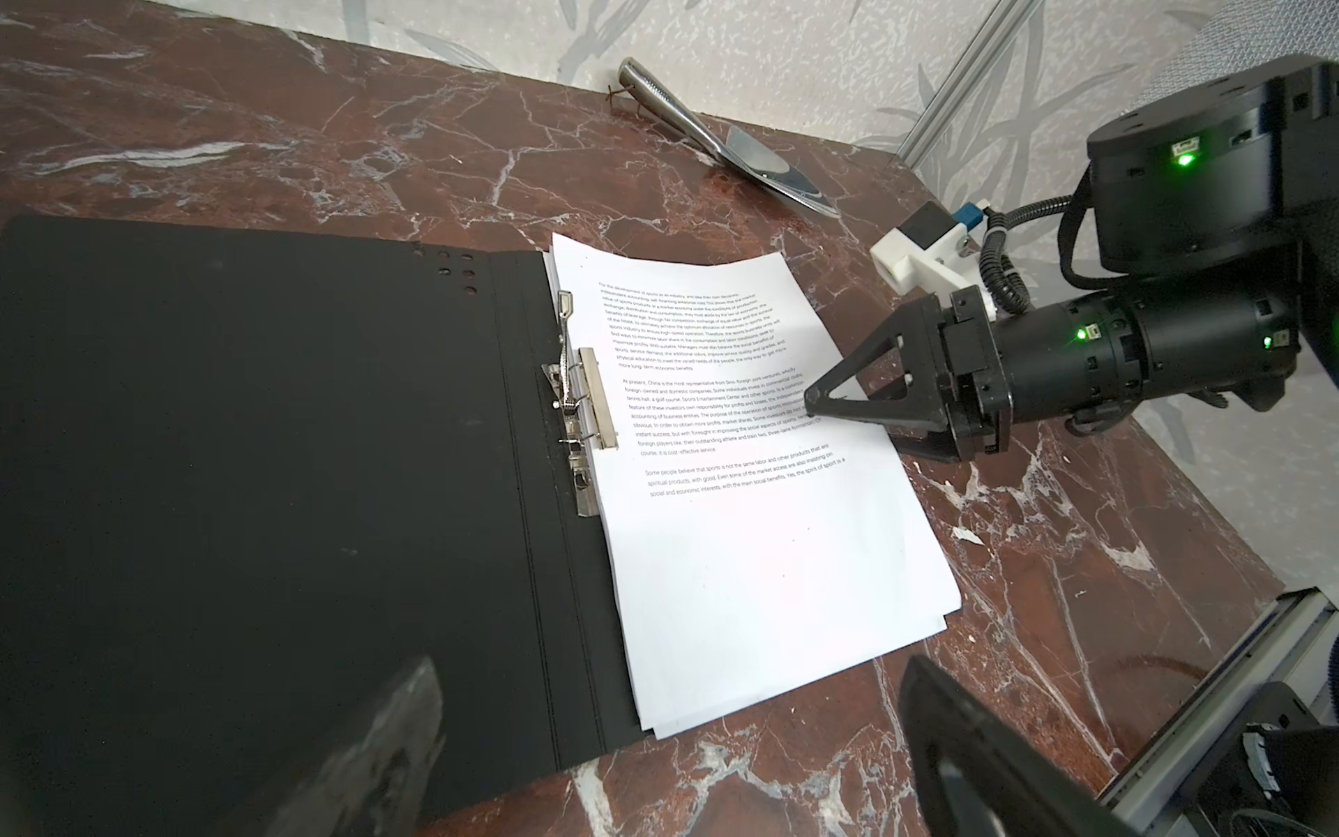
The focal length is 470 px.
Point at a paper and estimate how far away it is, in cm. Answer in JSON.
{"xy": [783, 573], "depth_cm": 28.6}
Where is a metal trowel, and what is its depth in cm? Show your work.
Location: (741, 152)
Edges: (619, 72), (839, 216)
Apparent span = √((839 − 619)² + (216 − 72)²) = 263 px
Actual span ≈ 29.4 cm
Depth = focal length × actual span ÷ apparent span = 470 × 29.4 ÷ 263 = 52.5 cm
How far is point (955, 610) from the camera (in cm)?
31.9
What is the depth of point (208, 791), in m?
0.163
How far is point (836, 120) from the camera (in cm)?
73.2
